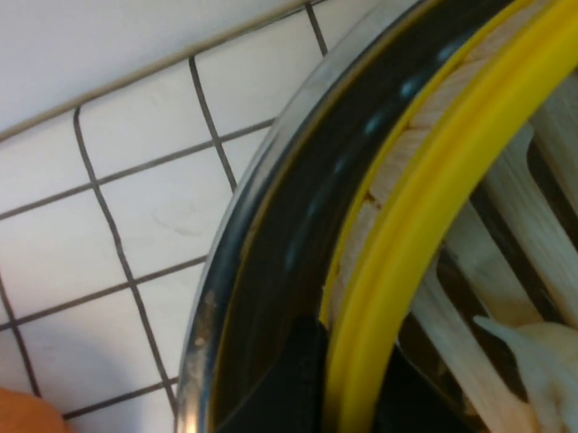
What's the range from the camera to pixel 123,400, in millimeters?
Along the camera's viewing axis, pixel 123,400 is 192 millimeters out.
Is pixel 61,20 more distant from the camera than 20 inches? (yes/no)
No.
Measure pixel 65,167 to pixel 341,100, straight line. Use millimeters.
Pixel 65,167 and pixel 341,100 sit about 106 millimeters from each other.
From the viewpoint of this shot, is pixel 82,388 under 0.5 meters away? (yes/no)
Yes.
